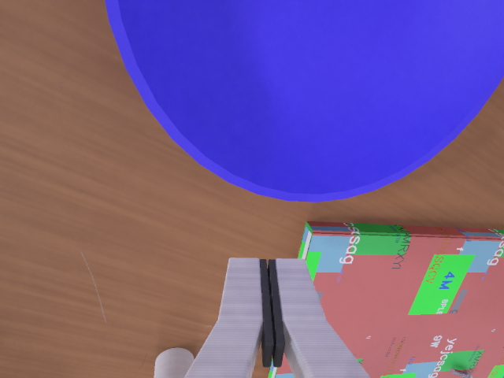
The Euclidean distance from the gripper fingertips to the spot at <483, 39> is 10.6 centimetres.
The horizontal offset in the image from the tool tip to the book at <410, 297> is 7.9 centimetres right.
Along the tool axis, the book at <410, 297> sits beyond the tool tip by 3.6 centimetres.
In the photo, the bolt at <461, 373> is found to the right of the gripper.
The approach-axis offset between the TCP and the bolt at <461, 373> is 3.3 centimetres.
The sideways and vertical offset from the gripper's axis to the spot at <89, 77> is 5.8 centimetres left and 5.5 centimetres up.
